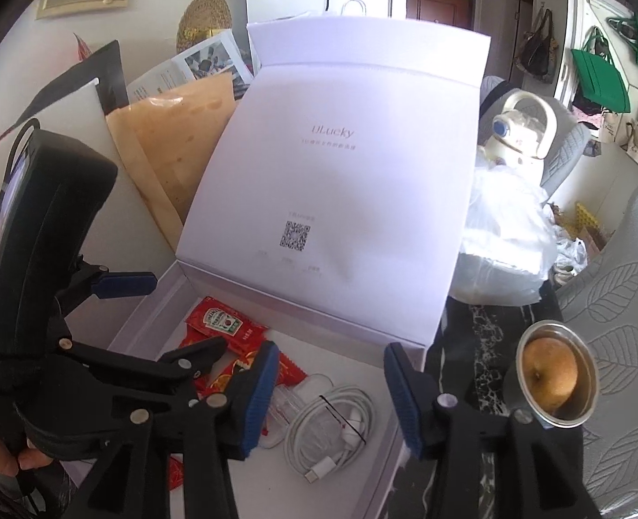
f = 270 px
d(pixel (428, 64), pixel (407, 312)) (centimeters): 21.2
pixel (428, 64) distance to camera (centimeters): 17.9
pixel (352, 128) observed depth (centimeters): 19.7
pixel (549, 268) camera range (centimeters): 16.8
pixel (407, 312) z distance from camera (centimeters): 16.7
